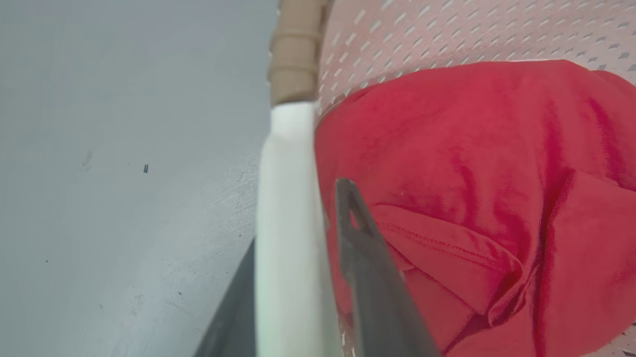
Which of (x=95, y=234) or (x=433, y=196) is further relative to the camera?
(x=95, y=234)

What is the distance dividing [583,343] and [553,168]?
0.385ft

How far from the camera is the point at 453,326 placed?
0.693 feet

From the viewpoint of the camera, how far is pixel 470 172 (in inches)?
8.36

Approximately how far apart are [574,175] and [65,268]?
0.491 m

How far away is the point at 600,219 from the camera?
0.686ft

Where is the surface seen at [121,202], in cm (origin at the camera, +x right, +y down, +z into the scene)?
(-22.7, 2.8, 37.9)

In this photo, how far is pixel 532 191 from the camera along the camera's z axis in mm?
209

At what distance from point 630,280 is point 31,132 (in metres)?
0.584

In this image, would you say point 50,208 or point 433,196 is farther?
point 50,208

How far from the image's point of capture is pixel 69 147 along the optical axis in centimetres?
38.4

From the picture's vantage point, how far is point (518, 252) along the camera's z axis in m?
0.210

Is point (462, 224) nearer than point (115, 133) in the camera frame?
Yes

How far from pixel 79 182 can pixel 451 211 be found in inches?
15.92

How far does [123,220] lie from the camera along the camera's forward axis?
0.373 meters

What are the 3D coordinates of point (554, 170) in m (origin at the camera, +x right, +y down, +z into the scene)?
(0.167, -0.006, 0.222)

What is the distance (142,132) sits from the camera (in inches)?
15.18

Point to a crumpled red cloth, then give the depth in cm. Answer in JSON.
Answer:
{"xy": [502, 206], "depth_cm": 21.1}
